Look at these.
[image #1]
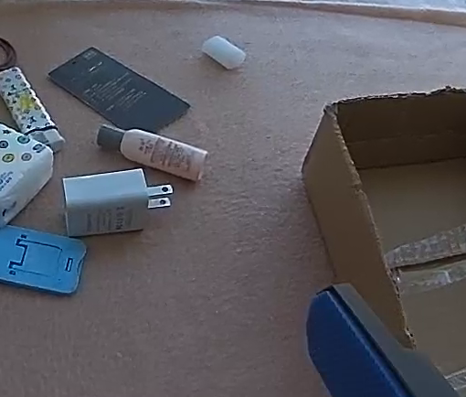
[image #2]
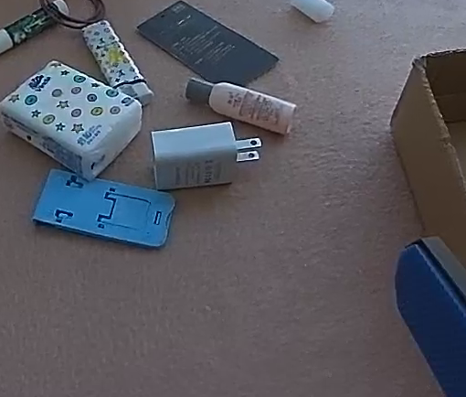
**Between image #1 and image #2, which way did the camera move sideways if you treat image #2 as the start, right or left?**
right

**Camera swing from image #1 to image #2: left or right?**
left

